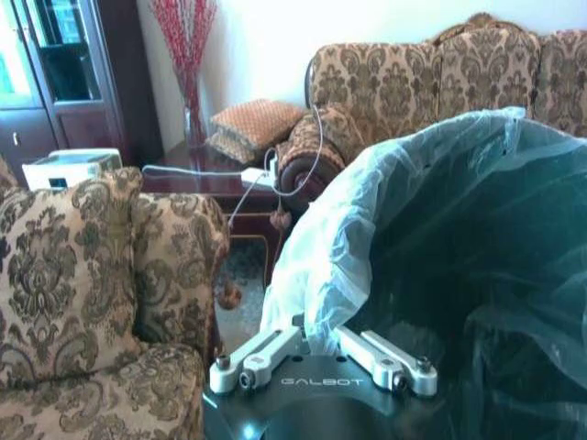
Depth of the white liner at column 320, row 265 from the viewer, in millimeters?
Roughly 167 mm from the viewpoint.
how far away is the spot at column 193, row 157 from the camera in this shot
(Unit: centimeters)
183.4 cm or so.
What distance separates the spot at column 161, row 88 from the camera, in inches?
It's 85.0 in away.
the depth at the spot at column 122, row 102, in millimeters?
About 1829 mm.
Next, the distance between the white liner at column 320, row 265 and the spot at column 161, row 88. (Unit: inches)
92.5 in or so.
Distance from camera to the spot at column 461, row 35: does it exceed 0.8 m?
yes
